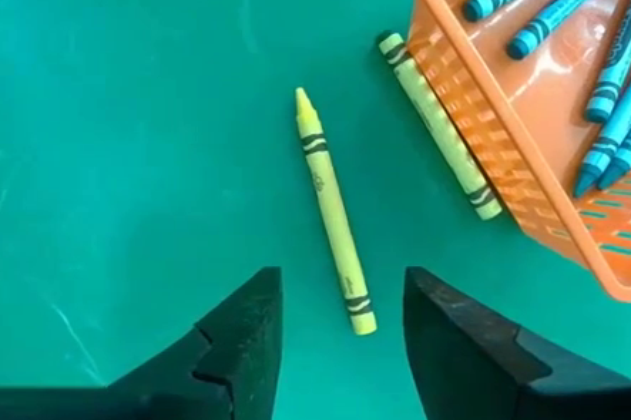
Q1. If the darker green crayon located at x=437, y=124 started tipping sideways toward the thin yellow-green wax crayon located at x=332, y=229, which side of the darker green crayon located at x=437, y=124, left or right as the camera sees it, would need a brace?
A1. left

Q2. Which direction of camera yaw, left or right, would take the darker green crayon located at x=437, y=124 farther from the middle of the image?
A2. left

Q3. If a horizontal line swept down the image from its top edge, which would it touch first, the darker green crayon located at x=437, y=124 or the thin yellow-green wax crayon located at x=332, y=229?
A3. the darker green crayon

